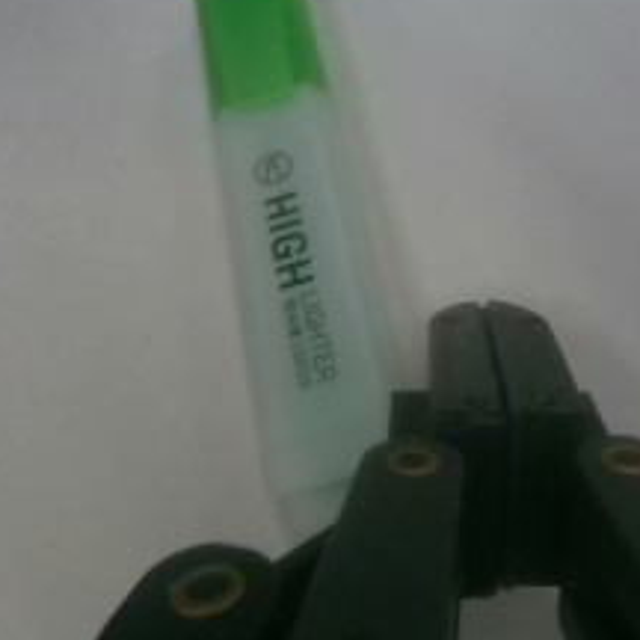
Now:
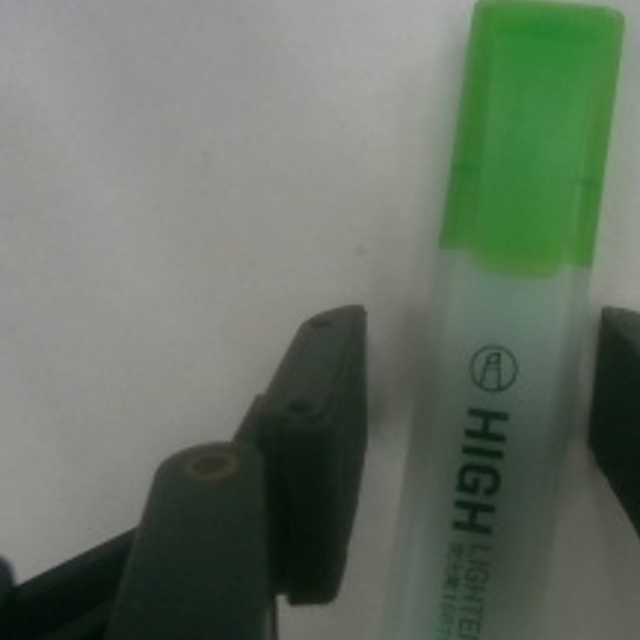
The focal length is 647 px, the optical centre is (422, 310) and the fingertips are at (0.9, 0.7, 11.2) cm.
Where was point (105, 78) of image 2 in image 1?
out of view
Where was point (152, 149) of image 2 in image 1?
out of view
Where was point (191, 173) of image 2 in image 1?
[1, 127]
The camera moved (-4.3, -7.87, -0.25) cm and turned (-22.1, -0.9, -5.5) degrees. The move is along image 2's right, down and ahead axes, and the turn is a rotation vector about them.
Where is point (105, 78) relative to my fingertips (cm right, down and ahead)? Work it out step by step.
In image 1: out of view, so can't triangulate
Depth ≈ 12.3 cm
Right of the camera = (x - centre x) × depth / focal length = (105 - 422) × 12.3 / 647 = -6.0 cm
Down from the camera = (y - centre y) × depth / focal length = (78 - 310) × 12.3 / 647 = -4.4 cm
Offset = (right, down, depth) - fingertips = (-6.0, -4.4, 12.3) - (0.9, 0.7, 11.2) = (-6.9, -5.1, 1.1) cm
Would the fingertips close on that exact spot? no
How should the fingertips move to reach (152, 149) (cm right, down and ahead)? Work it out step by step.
In image 1: out of view, so can't triangulate
Depth ≈ 12.3 cm
Right of the camera = (x - centre x) × depth / focal length = (152 - 422) × 12.3 / 647 = -5.1 cm
Down from the camera = (y - centre y) × depth / focal length = (149 - 310) × 12.3 / 647 = -3.1 cm
Offset = (right, down, depth) - fingertips = (-5.1, -3.1, 12.3) - (0.9, 0.7, 11.2) = (-6.0, -3.8, 1.1) cm
Would the fingertips close on that exact spot? no
